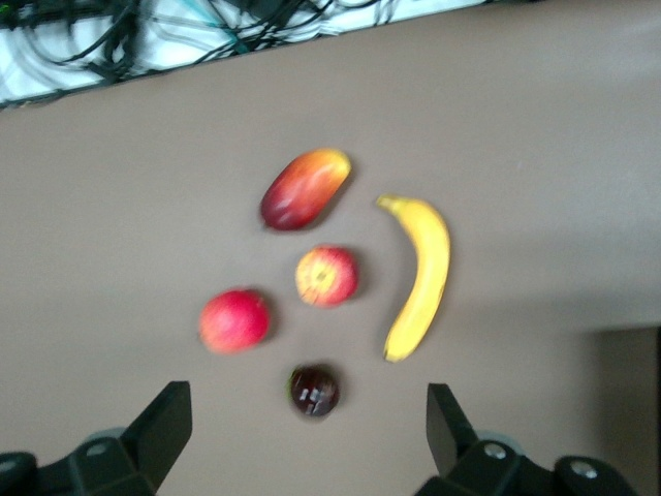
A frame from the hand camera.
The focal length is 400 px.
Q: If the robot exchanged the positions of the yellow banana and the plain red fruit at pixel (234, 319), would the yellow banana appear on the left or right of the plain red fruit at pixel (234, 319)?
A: Left.
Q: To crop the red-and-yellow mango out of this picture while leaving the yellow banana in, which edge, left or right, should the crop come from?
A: Left.
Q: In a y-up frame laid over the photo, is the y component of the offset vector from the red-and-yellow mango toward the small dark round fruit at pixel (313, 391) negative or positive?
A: Negative.
